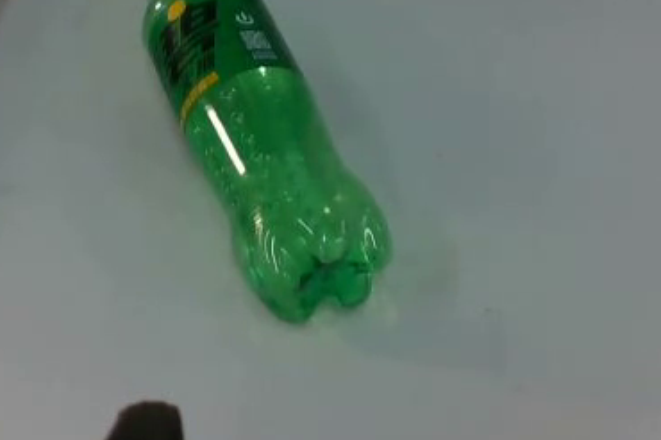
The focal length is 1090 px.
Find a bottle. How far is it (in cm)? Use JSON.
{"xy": [309, 228], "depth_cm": 43.7}
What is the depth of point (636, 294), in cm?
46.4
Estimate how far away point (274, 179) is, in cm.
45.0
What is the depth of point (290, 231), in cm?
43.9
